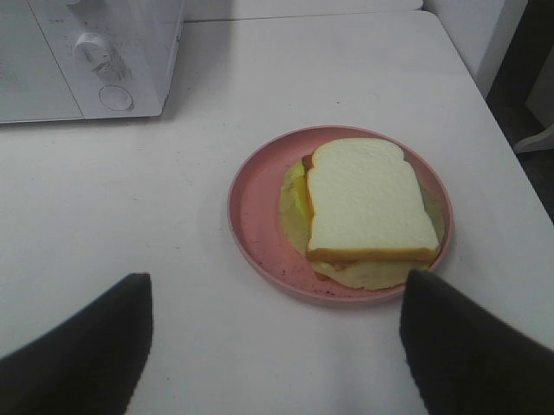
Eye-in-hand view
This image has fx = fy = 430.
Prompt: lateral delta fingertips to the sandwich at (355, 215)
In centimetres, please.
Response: right by 7.2

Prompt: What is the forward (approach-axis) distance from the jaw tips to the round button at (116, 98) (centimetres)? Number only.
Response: 40.5

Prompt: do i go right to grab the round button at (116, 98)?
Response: no

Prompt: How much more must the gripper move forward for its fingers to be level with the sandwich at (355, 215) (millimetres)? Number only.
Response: 234

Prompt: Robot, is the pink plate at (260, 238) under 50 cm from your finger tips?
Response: yes

